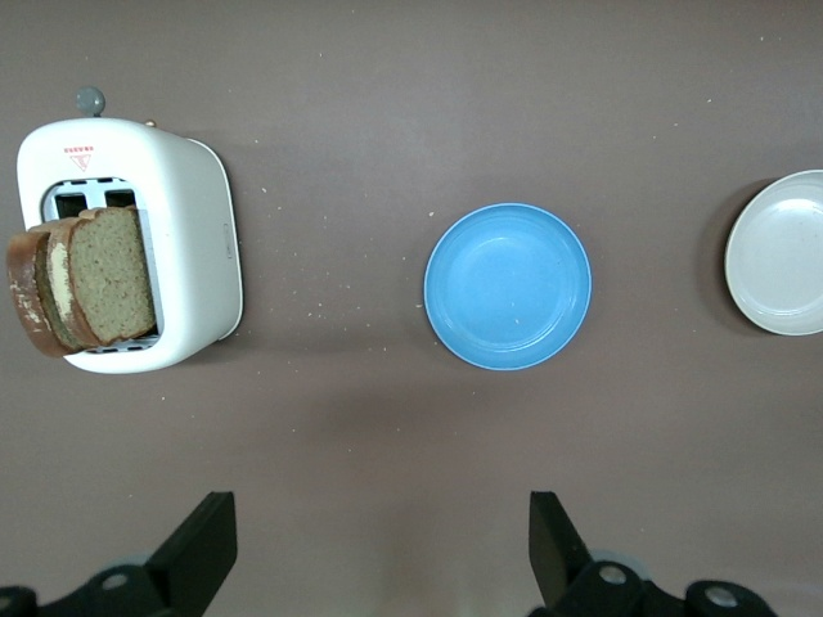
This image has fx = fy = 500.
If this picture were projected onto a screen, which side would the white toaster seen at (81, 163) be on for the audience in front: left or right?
Left.
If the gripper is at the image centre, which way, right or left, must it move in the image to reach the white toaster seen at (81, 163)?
Left.
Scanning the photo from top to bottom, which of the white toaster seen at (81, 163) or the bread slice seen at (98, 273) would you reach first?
The white toaster.
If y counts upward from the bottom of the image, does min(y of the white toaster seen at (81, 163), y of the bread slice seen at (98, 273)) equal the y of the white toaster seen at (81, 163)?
No.
